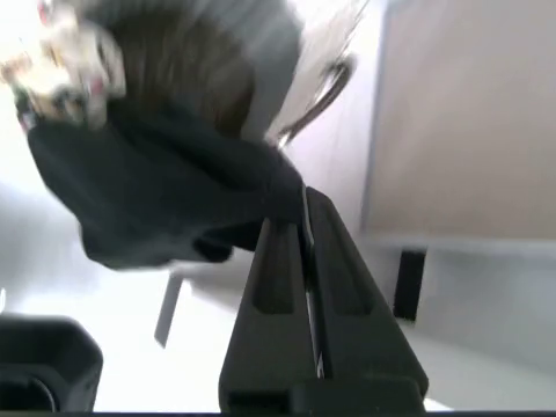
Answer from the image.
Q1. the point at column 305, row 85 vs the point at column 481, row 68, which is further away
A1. The point at column 481, row 68

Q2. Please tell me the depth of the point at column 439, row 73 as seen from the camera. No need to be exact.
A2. 44 in

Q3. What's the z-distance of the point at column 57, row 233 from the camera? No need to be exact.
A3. 30 in

